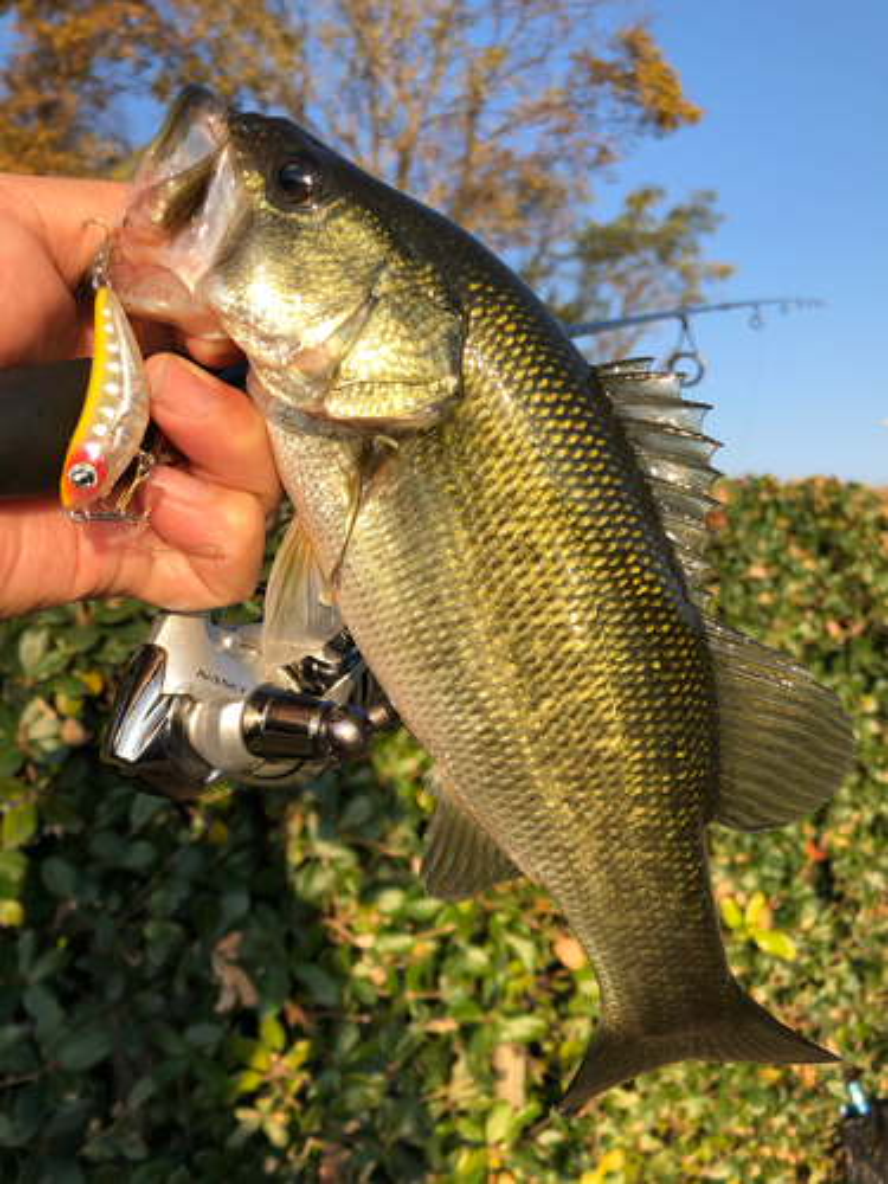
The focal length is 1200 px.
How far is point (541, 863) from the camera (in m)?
0.326
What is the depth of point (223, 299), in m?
0.296
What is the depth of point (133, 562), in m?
0.360
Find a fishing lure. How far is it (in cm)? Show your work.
Pixel: (110, 420)
Opposite edges: (98, 519), (103, 278)
Apparent size = √((103 − 98)² + (519 − 278)²) = 241 px
True size ≈ 5.8 cm
Distance = focal length × true size / apparent size = 1200 × 5.8 / 241 = 28.9 cm
